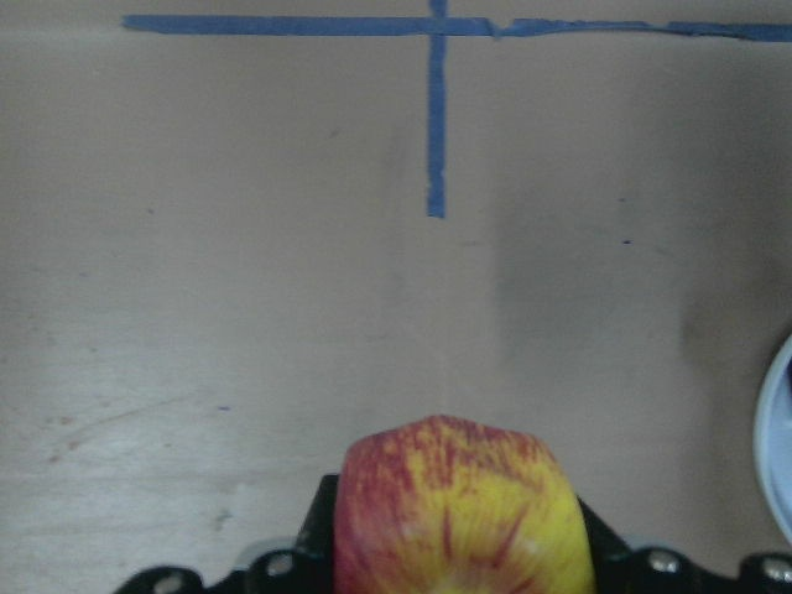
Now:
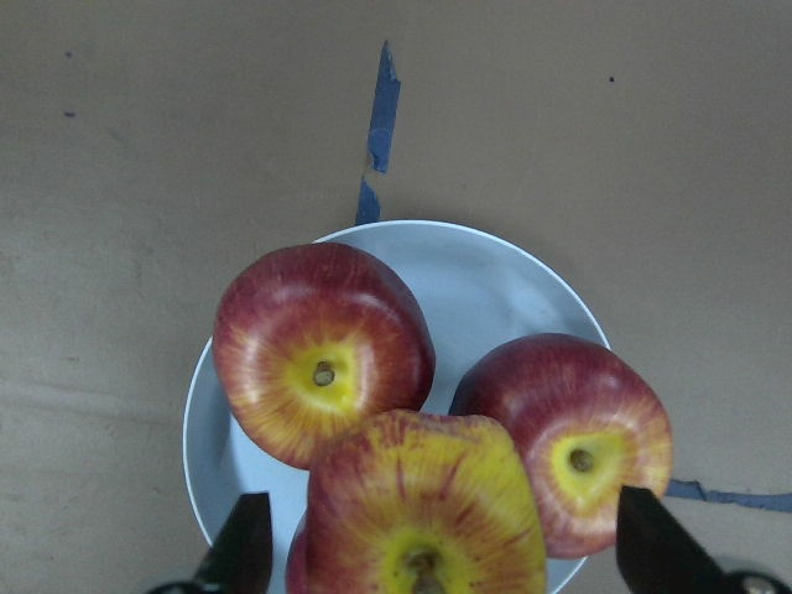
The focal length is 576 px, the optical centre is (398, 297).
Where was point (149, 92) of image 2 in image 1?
[675, 217]
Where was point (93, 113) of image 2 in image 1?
[639, 239]
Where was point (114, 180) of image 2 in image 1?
[660, 284]
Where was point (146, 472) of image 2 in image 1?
[708, 495]
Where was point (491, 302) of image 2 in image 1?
out of view
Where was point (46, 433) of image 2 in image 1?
[635, 481]
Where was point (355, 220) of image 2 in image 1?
out of view
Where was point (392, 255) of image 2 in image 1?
out of view
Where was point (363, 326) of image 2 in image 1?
out of view
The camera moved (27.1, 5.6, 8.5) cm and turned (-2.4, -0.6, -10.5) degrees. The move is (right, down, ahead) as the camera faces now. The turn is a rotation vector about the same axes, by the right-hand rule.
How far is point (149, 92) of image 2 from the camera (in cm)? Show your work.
In image 1: (675, 217)
Lens distortion: small
With the camera's turn undone = (675, 217) rotated by (2.4, 0.6, 10.5) degrees = (696, 245)
Disparity in x = 696 - 149 = 547 px
Pixels from centre = 696 - 398 = 298 px
Depth = (focal length * move right - pixels from centre * move ahead) / disparity = (576 * 27.1 - 298 * 8.5) / 547 = (15609.6 - 2533) / 547 = 13076.6 / 547 = 23.9 cm
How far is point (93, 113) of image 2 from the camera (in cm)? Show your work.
In image 1: (639, 239)
Lens distortion: small
With the camera's turn undone = (639, 239) rotated by (2.4, 0.6, 10.5) degrees = (656, 260)
Disparity in x = 656 - 93 = 563 px
Pixels from centre = 656 - 398 = 258 px
Depth = (focal length * move right - pixels from centre * move ahead) / disparity = (576 * 27.1 - 258 * 8.5) / 563 = (15609.6 - 2193) / 563 = 13416.6 / 563 = 23.8 cm
